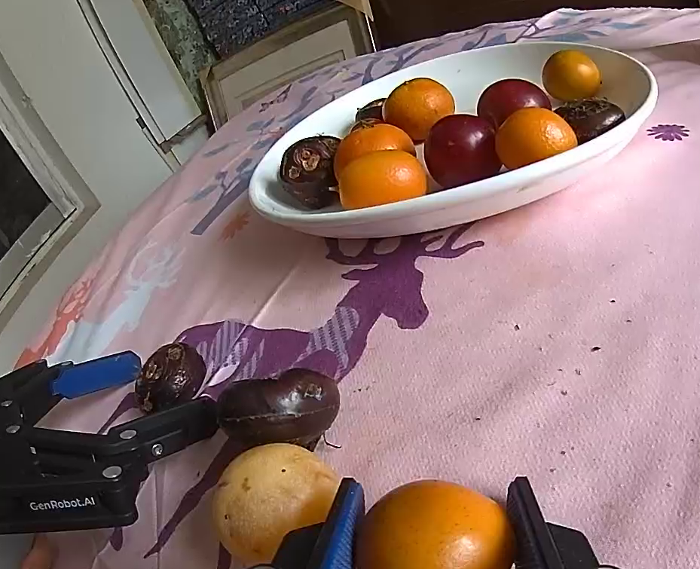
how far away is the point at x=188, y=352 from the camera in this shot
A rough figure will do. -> 0.22 m
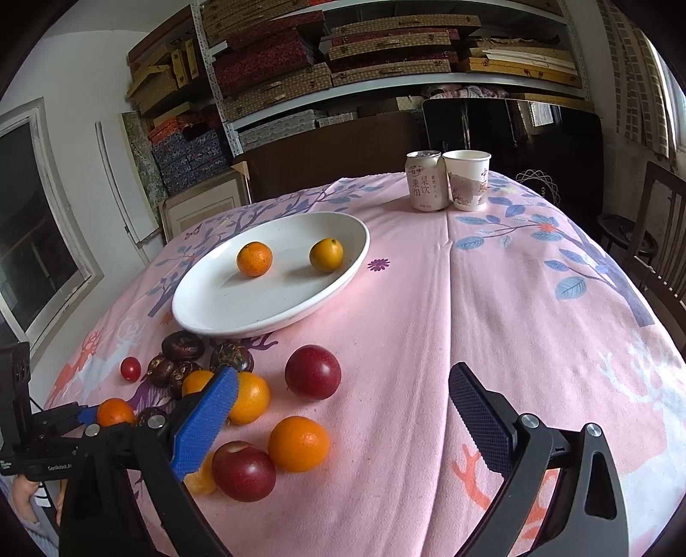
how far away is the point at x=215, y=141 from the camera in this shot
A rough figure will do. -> 1.14 m
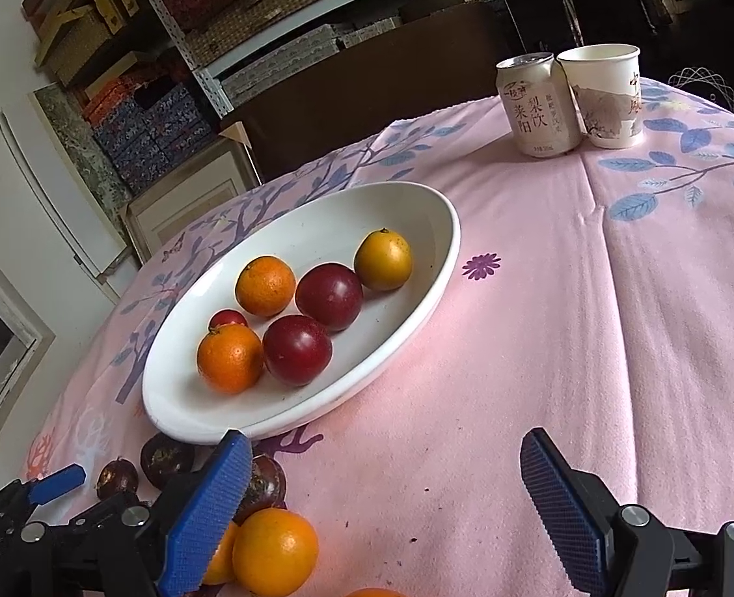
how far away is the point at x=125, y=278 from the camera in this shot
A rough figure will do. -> 1.41 m
